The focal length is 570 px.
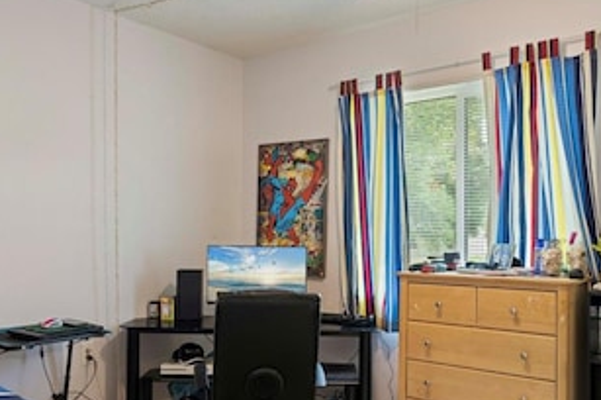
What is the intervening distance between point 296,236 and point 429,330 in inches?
56.1

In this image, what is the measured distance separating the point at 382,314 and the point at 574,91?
1689 mm

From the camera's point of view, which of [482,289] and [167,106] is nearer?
[482,289]

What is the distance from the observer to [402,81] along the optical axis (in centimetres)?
365

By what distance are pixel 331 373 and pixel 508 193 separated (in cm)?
145

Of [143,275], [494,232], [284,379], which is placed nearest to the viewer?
[284,379]

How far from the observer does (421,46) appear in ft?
11.8

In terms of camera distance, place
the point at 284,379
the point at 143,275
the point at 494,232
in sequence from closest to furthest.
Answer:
the point at 284,379
the point at 494,232
the point at 143,275

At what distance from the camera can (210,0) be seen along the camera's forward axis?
3.48 m

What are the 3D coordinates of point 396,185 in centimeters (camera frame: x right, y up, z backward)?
(61, 8, -362)

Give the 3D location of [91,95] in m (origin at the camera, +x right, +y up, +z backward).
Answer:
(-1.26, 0.62, -3.52)

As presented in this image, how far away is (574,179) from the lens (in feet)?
9.61

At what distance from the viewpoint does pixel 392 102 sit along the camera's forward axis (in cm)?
367

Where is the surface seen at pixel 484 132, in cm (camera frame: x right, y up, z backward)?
(110, 39, -341)

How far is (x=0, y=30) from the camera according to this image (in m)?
3.12

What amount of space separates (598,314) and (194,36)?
306cm

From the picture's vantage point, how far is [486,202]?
3.37 metres

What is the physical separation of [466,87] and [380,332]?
5.26ft

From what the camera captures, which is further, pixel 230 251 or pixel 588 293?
pixel 230 251

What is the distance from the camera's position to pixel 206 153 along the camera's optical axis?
4.26m

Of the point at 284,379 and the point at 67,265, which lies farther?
the point at 67,265

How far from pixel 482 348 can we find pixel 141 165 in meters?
2.38

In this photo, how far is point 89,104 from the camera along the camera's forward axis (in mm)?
3505
